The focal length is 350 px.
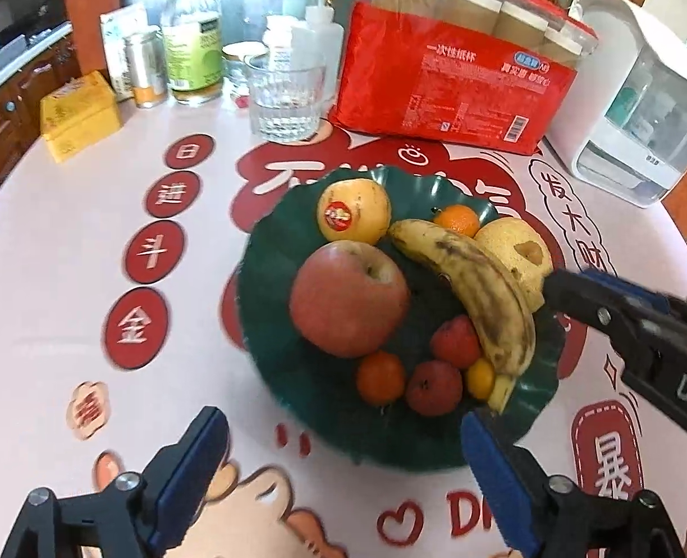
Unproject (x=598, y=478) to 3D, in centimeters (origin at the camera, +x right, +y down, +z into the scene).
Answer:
(20.7, 15.1, 18.5)

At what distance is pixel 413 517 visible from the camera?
0.545ft

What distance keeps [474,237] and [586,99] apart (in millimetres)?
325

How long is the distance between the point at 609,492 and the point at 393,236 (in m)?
0.28

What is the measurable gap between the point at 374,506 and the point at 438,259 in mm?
156

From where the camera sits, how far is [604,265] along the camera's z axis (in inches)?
12.57

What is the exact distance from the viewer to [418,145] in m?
0.37

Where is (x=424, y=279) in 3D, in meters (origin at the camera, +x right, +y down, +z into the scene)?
(0.060, 0.000, 0.253)

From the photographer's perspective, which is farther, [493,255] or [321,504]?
[493,255]

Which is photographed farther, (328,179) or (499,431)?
(328,179)

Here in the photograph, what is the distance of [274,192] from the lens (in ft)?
0.97

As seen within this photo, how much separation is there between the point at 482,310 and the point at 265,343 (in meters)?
0.13

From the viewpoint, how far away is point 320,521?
16.0 cm

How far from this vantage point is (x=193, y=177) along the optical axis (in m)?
0.30

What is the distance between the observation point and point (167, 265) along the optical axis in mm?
240

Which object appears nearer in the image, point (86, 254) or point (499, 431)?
point (499, 431)

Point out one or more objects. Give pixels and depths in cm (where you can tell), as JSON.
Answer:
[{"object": "large red apple", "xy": [348, 300], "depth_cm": 17.6}, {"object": "mandarin", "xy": [458, 220], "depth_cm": 25.0}, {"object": "yellow tin box", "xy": [82, 115], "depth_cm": 29.1}, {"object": "clear ribbed glass tumbler", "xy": [287, 104]}, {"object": "smaller orange fruit", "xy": [481, 377], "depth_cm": 19.2}, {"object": "dark green scalloped plate", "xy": [275, 278], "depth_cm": 22.3}]

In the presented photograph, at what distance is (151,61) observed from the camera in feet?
1.08
